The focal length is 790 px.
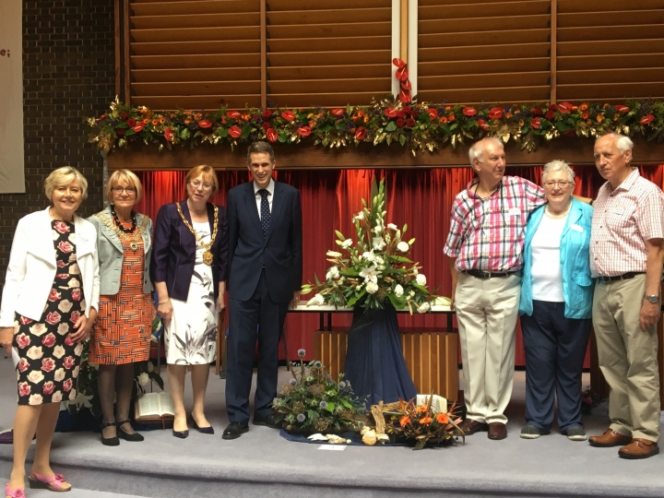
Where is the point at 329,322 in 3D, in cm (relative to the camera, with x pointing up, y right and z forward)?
(-47, -1, 507)

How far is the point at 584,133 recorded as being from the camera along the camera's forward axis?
222 inches

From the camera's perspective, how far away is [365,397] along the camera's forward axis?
179 inches

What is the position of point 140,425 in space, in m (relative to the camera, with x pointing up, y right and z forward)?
(-1.01, -1.09, 4.48)

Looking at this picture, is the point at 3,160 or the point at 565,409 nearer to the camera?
the point at 565,409

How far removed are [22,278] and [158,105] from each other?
3048 millimetres

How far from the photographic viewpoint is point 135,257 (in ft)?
13.7

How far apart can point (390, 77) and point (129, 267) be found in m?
2.86

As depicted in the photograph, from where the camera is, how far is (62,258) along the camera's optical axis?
3670 mm

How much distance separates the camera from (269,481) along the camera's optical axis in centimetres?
374

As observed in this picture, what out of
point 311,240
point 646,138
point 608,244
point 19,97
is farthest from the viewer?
point 19,97

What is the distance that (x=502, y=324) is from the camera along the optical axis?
14.1 feet

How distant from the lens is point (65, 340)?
11.9 ft

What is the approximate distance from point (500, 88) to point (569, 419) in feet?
8.87

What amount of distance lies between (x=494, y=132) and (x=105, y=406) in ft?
11.0

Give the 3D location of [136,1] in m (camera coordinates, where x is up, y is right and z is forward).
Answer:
(2.01, -1.58, 6.38)

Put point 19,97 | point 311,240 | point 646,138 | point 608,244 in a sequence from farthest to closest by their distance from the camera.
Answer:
point 19,97
point 311,240
point 646,138
point 608,244

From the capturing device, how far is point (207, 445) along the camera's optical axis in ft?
13.6

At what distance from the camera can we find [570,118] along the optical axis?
5670 mm

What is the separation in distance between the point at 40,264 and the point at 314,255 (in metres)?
3.39

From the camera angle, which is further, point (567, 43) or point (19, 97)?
point (19, 97)

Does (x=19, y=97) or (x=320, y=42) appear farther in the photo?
(x=19, y=97)

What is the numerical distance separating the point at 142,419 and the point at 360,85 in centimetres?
308
